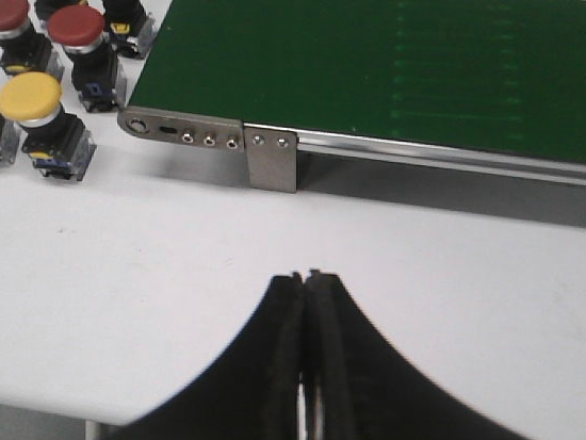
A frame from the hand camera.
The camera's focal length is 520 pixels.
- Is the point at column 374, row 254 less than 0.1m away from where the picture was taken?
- no
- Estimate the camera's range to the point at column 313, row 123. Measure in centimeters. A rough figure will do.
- 32cm
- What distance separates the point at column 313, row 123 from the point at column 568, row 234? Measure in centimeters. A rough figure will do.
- 19cm
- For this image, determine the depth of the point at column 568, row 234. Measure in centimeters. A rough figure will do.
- 36cm
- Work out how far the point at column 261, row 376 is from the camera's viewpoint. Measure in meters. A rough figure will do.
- 0.08m
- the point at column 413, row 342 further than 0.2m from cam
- yes
